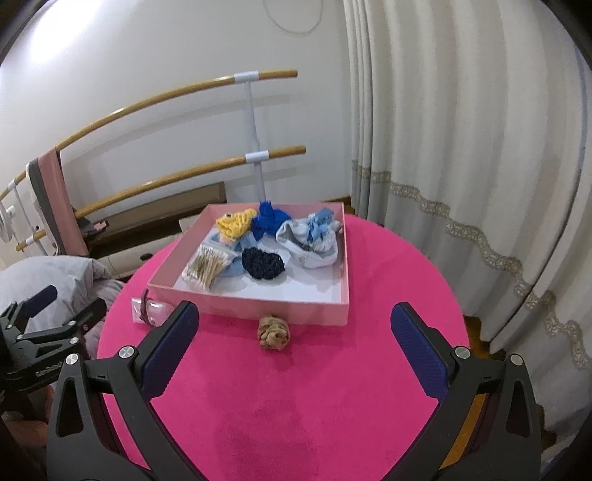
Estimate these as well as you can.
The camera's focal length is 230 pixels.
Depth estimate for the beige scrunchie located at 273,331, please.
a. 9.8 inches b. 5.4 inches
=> a
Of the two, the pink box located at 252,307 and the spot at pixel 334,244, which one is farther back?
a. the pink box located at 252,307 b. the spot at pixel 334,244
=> b
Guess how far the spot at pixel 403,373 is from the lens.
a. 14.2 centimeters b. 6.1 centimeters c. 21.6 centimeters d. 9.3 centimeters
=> c
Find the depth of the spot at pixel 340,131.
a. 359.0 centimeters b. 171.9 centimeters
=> b
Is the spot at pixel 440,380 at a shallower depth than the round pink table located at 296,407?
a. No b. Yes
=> b
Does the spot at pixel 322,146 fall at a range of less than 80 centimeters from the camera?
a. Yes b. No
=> b
